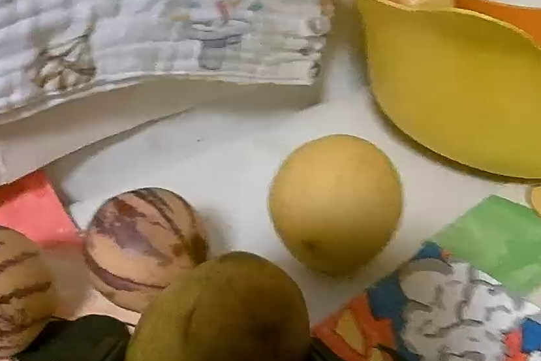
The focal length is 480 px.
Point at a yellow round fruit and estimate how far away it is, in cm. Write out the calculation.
Position in the image: (335, 196)
Edge pixels: (298, 147), (375, 255)
Size in the image = √((375 - 298)² + (255 - 147)²) = 133 px
True size ≈ 5.4 cm
Depth = focal length · true size / size in the image = 480 · 5.4 / 133 = 19.5 cm
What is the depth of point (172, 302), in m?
0.129
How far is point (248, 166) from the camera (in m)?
0.275
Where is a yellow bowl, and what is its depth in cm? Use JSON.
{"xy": [462, 81], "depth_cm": 20.4}
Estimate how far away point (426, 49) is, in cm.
20.7
